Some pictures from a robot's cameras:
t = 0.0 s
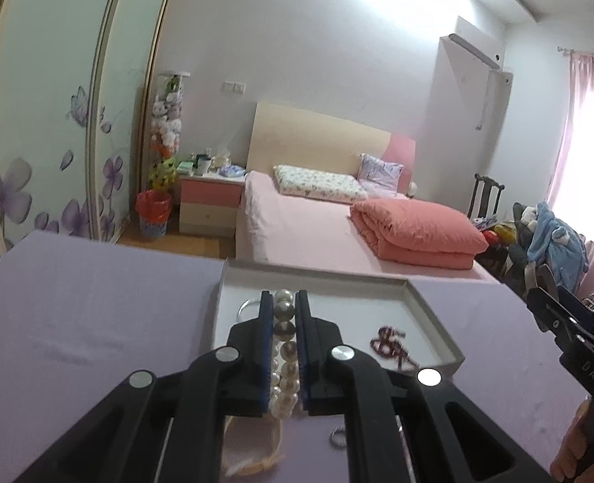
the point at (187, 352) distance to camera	28.1cm
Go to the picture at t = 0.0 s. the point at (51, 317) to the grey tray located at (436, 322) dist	54.2cm
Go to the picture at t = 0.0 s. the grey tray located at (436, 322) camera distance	38.5cm
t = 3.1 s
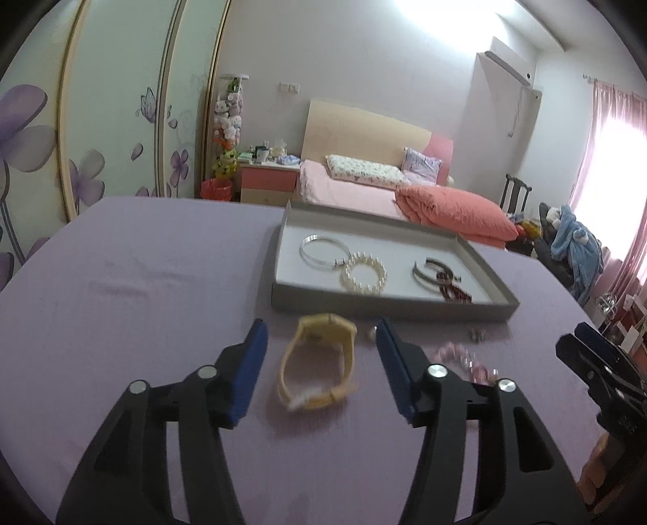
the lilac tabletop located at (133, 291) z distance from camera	20.1cm
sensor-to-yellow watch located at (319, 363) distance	19.0cm
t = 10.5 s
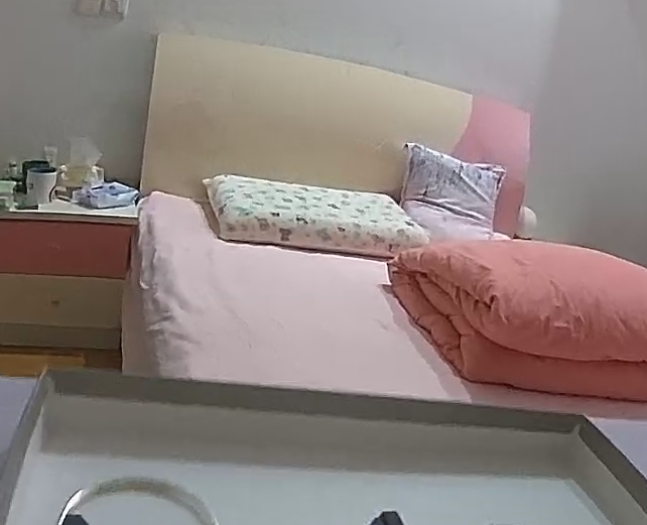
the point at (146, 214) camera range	182.4cm
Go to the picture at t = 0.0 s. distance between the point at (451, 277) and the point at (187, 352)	136.2cm
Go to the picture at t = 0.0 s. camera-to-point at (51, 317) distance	24.0cm
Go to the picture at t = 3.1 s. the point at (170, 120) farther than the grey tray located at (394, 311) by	87.0cm
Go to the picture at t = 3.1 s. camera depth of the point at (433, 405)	6.1cm
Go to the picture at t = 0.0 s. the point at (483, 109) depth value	230.9cm
